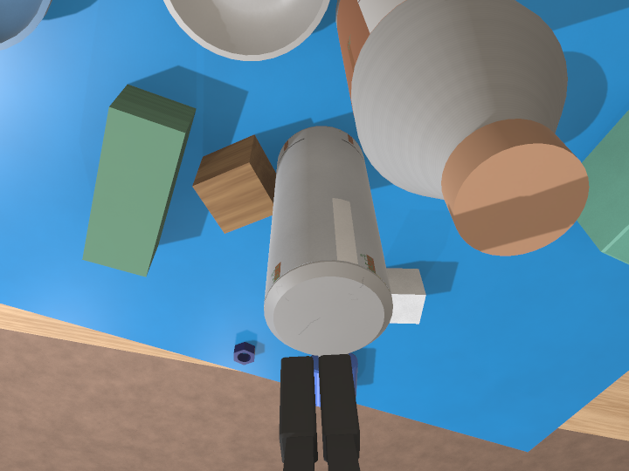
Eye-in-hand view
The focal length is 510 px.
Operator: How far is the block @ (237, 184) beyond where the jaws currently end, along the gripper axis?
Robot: about 182 mm
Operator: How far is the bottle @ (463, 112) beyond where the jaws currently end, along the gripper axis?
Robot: about 51 mm
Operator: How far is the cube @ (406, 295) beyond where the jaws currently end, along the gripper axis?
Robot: about 191 mm
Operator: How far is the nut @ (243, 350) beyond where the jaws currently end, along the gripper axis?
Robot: about 215 mm
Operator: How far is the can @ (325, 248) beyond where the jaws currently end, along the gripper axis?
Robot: about 94 mm
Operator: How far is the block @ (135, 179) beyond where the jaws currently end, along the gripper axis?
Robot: about 185 mm
